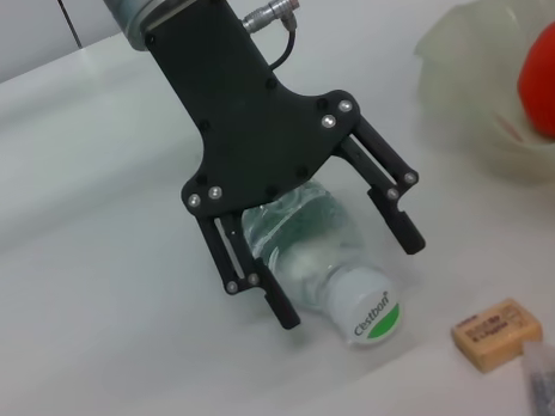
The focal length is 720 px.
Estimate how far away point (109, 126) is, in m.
0.67
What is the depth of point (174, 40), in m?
0.32
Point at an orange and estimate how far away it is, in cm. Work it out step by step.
Pixel: (548, 79)
Edge pixels: (543, 30), (543, 136)
Apparent size = 136 - 30 = 106 px
Actual size ~ 6.3 cm
Distance = focal length * actual size / apparent size = 720 * 6.3 / 106 = 42.8 cm
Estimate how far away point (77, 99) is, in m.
0.76
